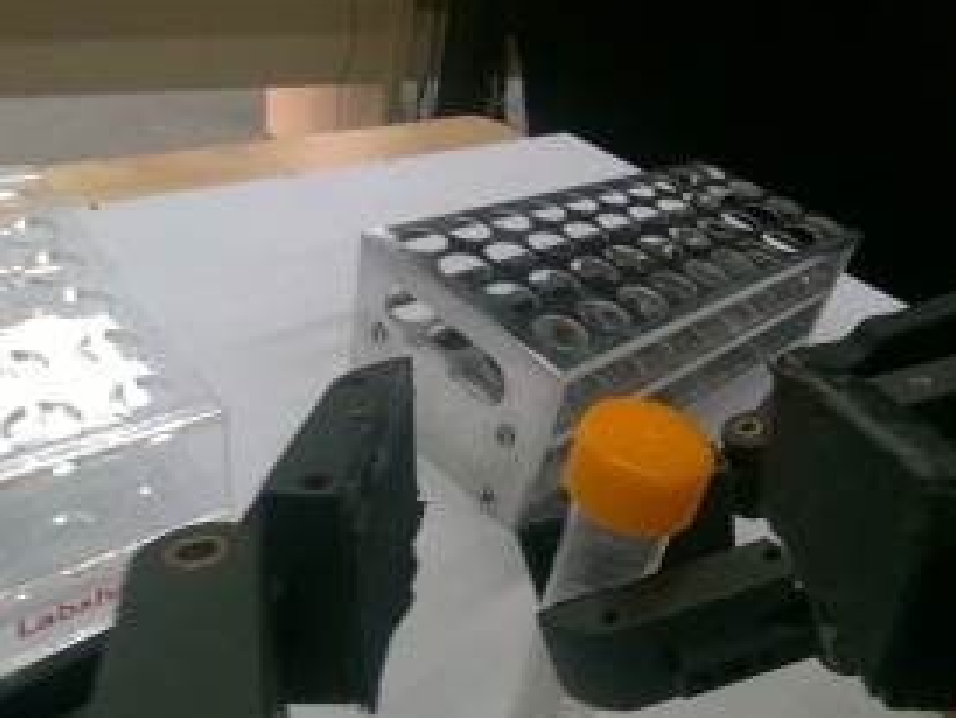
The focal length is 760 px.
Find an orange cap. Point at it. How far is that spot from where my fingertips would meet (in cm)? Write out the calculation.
Where the fingertips would meet: at (581, 419), depth ≈ 11.2 cm
Orange cap: at (642, 464), depth ≈ 12.0 cm
Ahead = object depth − fingertip depth = 12.0 − 11.2 = 0.8 cm
Right of the fingertips ≈ 1.0 cm
Down from the fingertips ≈ 0.7 cm
Distance = √(ahead² + right² + down²) = √(0.8² + 1.0² + 0.7²) = 1.5 cm
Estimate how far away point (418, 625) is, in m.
0.241
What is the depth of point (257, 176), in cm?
51.8
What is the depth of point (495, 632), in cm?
24.6
